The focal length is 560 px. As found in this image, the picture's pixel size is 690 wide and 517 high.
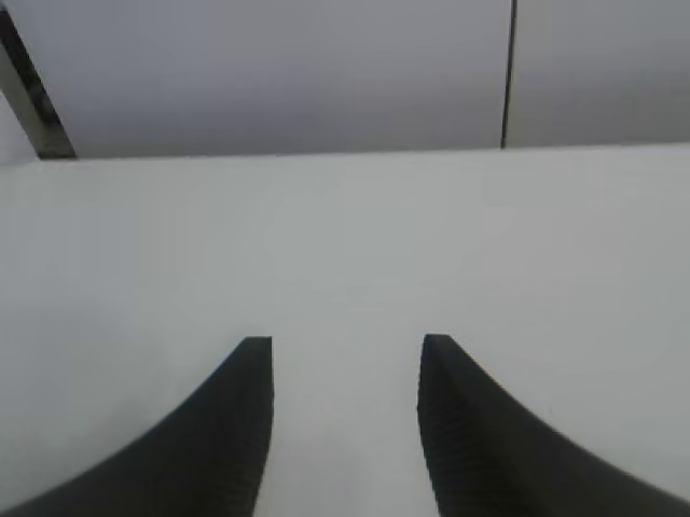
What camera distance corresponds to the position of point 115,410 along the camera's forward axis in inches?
10.13

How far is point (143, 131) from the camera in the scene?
51.2 cm

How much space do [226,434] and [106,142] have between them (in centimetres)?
50.5

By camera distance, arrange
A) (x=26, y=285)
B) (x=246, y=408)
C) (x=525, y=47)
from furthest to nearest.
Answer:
(x=525, y=47) > (x=26, y=285) > (x=246, y=408)

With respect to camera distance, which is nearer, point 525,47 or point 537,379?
point 537,379

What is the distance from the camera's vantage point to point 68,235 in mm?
358

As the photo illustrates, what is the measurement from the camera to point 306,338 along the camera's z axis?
0.273 m

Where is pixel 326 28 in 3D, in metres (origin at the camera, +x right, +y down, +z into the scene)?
(-0.021, -0.167, 0.430)

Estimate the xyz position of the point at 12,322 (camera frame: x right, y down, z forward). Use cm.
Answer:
(-18.5, 4.2, 30.6)

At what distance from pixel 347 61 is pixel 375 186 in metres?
0.139

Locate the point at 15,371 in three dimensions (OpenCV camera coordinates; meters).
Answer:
(-0.167, 0.062, 0.278)

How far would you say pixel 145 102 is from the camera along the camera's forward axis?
1.611 feet

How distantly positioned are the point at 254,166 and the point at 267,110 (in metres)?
0.112

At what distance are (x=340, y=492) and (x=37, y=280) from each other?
8.97 inches

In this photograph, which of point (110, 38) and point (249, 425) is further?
point (110, 38)

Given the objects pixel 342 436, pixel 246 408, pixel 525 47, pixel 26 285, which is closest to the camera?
pixel 246 408

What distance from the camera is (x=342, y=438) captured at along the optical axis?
0.228 metres

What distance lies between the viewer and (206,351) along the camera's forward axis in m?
0.276

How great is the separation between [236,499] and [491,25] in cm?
40.5

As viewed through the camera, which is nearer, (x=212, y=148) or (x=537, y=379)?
(x=537, y=379)

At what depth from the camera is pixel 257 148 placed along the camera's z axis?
0.514 meters

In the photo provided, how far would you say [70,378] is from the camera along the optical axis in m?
0.272

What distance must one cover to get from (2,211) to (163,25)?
18.3 centimetres
